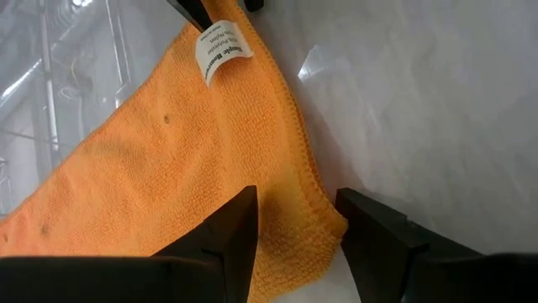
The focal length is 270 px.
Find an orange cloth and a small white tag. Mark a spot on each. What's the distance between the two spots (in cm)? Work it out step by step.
Orange cloth: pixel (197, 141), depth ~ 13.3 cm
Small white tag: pixel (221, 42), depth ~ 11.4 cm
Difference in the image plane ~ 4.4 cm
Depth difference = 13.3 - 11.4 = 1.9 cm
Straight-line distance = sqrt(difference in the image plane**2 + depth difference**2) = sqrt(4.4**2 + 1.9**2) = 4.8 cm
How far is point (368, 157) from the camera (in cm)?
10.0
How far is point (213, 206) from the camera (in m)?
0.125
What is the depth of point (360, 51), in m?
0.105
